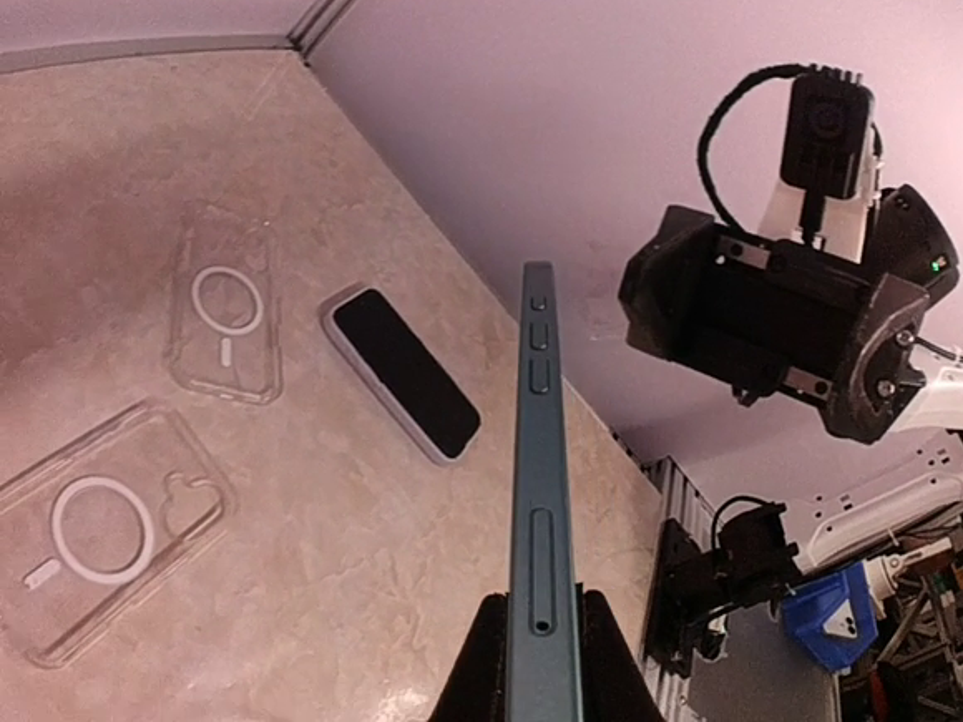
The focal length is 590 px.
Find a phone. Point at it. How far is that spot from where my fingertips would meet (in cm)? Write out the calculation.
Where the fingertips would meet: at (540, 614), depth ≈ 9.4 cm
Phone: at (362, 324), depth ≈ 44.5 cm
Ahead = object depth - fingertip depth = 44.5 - 9.4 = 35.1 cm
Right of the fingertips ≈ -13.4 cm
Down from the fingertips ≈ -5.1 cm
Total distance = sqrt(ahead^2 + right^2 + down^2) = sqrt(35.1^2 + (-13.4)^2 + (-5.1)^2) = 37.9 cm
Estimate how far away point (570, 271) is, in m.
0.71
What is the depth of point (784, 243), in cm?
24.0
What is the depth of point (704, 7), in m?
0.55
